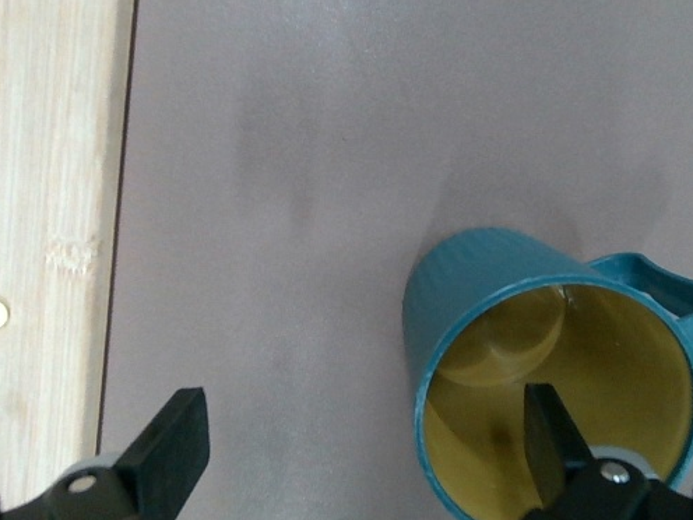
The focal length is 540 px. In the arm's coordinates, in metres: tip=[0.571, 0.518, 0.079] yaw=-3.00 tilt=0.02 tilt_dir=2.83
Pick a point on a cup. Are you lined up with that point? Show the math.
Cup: at (597, 366)
Spot straight below the gripper: (372, 312)
Error right in the image ≈ 0.089 m
Error up in the image ≈ -0.014 m
Image right, in the arm's axes = (cos(yaw), sin(yaw)) = (cos(-3.00), sin(-3.00)) = (-0.990, -0.141)
Image up, in the arm's axes = (-sin(yaw), cos(yaw)) = (0.141, -0.990)
Move = error right × image right + error up × image up = 0.089 × (-0.990, -0.141) + (-0.014) × (0.141, -0.990) = (-0.090, 0.001) m
New position = tip + move = (0.571, 0.518) + (-0.090, 0.001) = (0.481, 0.519) m
Distance to move = √((-0.090)² + 0.001²) = 0.090 m
Lined up (within 0.02 m)? 0.090 ≥ 0.02, so no
